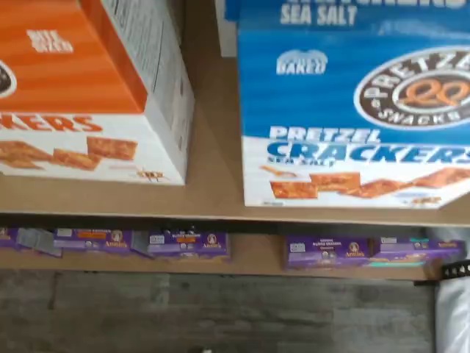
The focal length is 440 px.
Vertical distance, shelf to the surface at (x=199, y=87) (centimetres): 0.0
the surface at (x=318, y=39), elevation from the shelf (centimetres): 20.6
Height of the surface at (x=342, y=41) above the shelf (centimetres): 20.5
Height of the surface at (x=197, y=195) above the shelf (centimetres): 0.0
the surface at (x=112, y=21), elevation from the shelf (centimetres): 18.3
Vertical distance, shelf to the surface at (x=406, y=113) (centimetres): 15.9
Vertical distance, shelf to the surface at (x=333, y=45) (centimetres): 20.3
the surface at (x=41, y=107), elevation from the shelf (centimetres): 13.7
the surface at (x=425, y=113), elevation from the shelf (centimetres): 16.0
